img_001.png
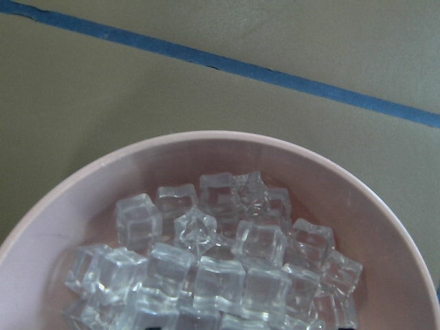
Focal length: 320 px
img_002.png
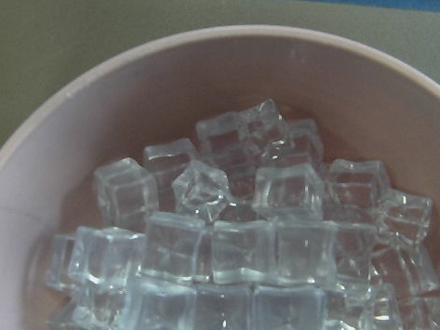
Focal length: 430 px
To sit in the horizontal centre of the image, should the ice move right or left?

right

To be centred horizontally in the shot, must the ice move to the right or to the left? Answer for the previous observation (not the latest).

right

